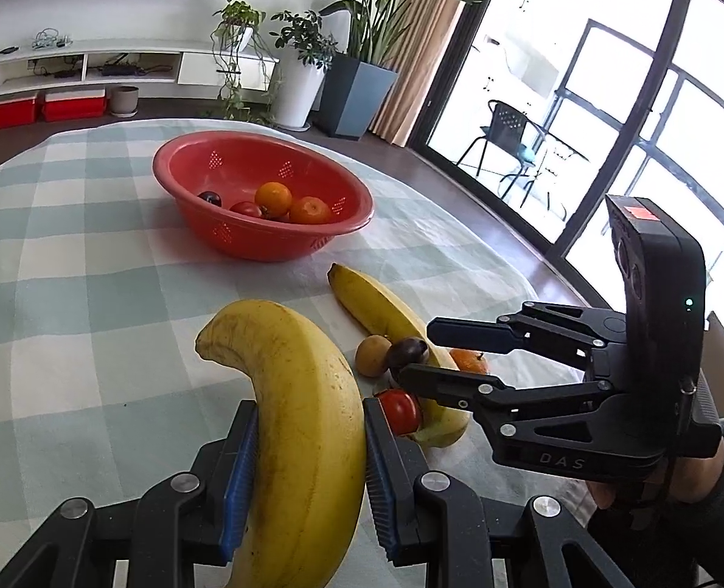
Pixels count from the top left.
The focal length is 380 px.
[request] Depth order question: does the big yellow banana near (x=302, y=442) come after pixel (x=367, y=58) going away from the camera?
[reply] No
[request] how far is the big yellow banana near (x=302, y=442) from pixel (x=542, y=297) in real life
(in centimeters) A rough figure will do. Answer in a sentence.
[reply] A straight line from pixel (x=542, y=297) to the big yellow banana near (x=302, y=442) would be 190cm long.
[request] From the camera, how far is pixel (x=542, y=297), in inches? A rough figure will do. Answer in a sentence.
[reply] Pixel (x=542, y=297) appears at a camera distance of 69in.
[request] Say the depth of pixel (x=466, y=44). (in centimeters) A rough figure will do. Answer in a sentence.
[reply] Pixel (x=466, y=44) appears at a camera distance of 230cm.
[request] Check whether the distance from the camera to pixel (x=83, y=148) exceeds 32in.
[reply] No
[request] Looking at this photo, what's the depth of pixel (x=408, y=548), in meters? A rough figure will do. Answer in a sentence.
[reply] Pixel (x=408, y=548) sits 0.06m from the camera.
